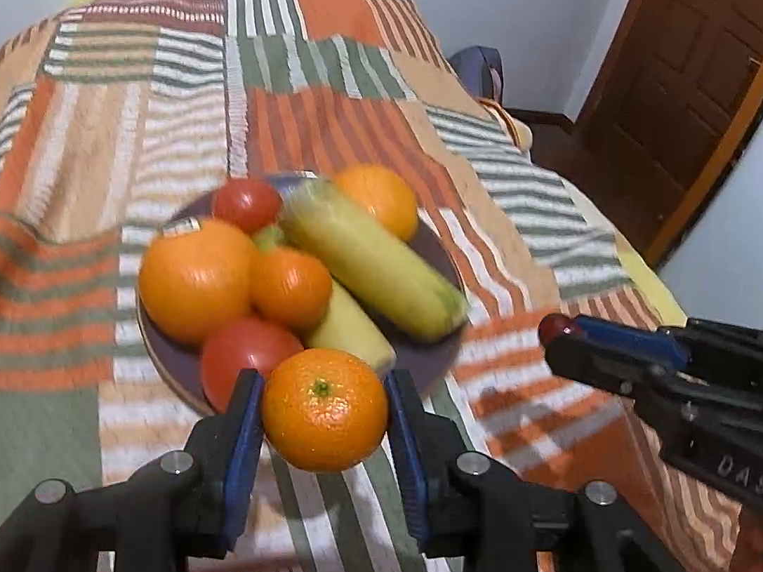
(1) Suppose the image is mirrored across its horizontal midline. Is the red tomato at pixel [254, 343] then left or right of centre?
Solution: left
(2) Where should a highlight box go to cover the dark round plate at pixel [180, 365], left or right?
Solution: left
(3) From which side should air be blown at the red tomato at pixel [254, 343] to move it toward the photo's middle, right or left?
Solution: left
